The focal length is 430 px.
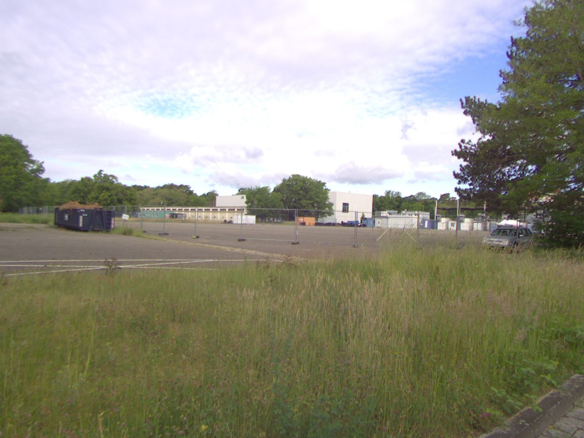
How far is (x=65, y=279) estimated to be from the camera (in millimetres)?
6029

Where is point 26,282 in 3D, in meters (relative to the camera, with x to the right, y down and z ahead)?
(-3.84, 0.88, 6.11)

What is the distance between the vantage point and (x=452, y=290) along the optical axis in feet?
19.9

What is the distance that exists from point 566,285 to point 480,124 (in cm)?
2028

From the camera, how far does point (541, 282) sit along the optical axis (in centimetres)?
655

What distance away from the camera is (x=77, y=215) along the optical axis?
29.1 metres

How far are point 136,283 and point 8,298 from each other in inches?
58.9

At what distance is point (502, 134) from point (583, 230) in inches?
264

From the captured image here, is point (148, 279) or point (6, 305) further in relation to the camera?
point (148, 279)

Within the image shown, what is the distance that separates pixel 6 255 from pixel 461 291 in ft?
35.0

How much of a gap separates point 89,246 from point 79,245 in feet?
2.12

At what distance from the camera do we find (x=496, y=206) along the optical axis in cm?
2948

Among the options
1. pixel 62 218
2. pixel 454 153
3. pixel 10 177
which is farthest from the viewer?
pixel 10 177

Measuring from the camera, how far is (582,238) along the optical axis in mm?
21490

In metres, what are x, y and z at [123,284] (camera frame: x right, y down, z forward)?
(-2.35, 0.88, 5.92)

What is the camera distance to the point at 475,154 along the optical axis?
29671mm

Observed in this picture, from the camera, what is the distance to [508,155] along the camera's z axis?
27.8m

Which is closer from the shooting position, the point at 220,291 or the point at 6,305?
the point at 6,305

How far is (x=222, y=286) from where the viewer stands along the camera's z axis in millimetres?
6670

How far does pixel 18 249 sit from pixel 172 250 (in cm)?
509

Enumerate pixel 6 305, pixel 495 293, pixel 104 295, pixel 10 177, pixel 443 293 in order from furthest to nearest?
pixel 10 177 → pixel 443 293 → pixel 495 293 → pixel 104 295 → pixel 6 305

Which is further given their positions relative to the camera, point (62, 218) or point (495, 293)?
point (62, 218)

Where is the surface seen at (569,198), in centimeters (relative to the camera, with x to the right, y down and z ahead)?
(1412, -98, 2209)
